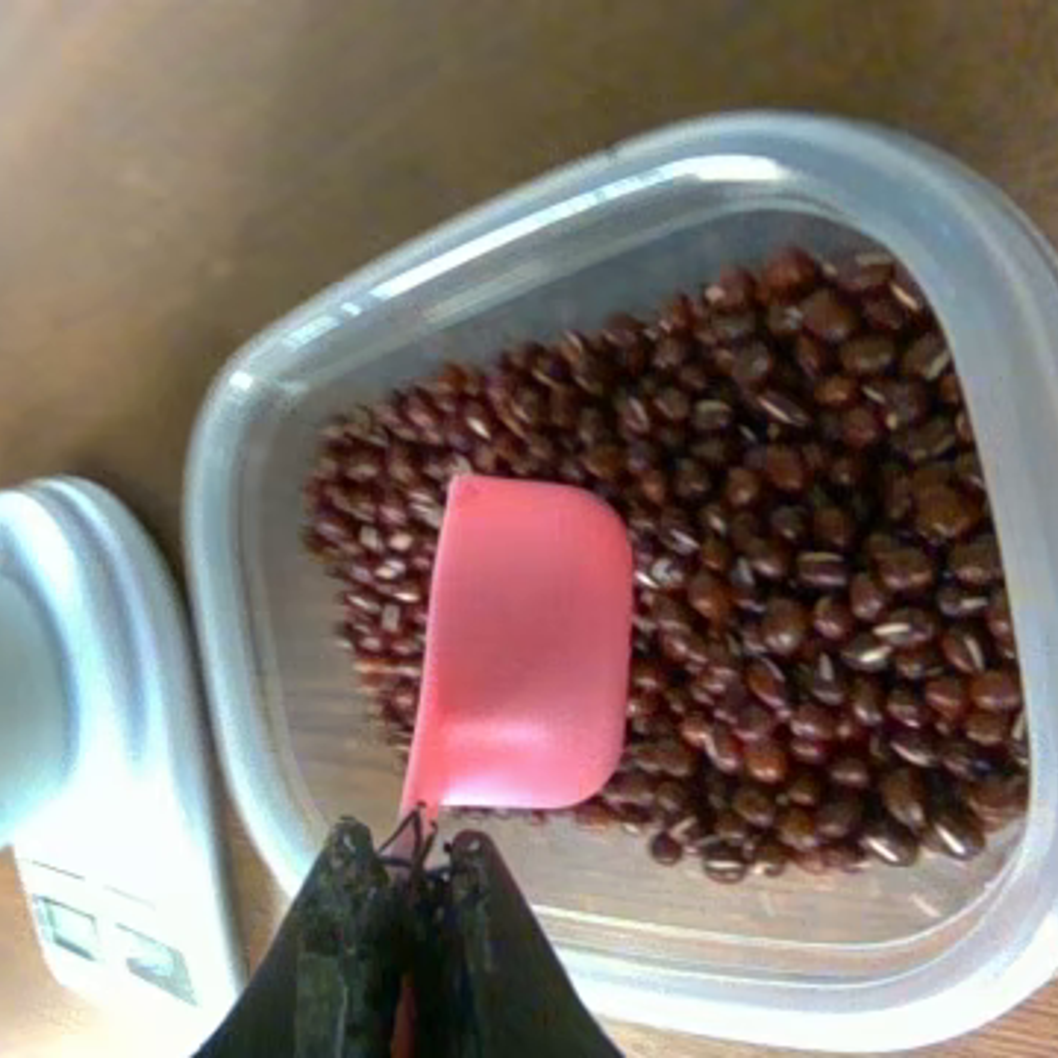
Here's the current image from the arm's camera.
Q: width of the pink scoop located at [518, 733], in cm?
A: about 2.3 cm
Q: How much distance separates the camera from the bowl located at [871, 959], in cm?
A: about 11.7 cm
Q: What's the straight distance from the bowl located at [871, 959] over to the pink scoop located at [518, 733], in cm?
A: about 5.6 cm
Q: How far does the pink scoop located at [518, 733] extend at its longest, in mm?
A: about 36 mm
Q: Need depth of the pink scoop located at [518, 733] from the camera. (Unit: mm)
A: about 103 mm
